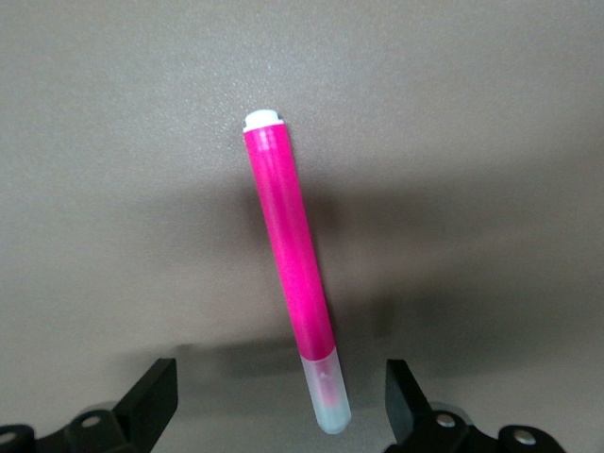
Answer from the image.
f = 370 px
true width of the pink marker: 15 mm.
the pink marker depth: 125 mm.
